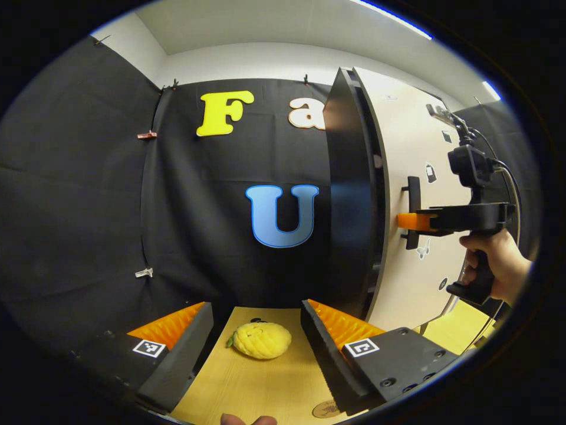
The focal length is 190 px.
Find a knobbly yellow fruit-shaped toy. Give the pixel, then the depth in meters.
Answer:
[262,340], 0.448 meters

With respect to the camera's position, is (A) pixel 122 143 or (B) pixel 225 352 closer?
(B) pixel 225 352

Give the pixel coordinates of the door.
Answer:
(399, 135)

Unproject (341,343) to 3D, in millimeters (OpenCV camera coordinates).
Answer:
(37, 84, 79)

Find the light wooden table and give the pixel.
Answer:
[257, 390]

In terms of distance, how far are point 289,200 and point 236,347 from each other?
26.94 inches

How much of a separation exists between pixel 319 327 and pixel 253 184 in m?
0.74

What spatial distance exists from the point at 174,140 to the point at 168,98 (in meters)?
0.34

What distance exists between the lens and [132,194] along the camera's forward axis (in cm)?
60.1

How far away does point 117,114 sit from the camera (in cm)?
43.8

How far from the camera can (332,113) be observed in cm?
55.4

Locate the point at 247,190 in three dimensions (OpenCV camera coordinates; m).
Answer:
(-0.151, -0.105, 0.787)

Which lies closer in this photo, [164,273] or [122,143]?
[122,143]

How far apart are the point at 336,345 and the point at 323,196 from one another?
0.78 m

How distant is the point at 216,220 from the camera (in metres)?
0.77

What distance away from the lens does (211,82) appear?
2.467 ft

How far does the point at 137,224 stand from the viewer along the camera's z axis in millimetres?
623

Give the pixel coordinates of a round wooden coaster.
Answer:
(325, 408)

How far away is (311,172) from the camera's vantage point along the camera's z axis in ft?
2.71

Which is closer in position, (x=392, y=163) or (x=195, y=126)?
(x=392, y=163)

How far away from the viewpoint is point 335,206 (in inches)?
25.13
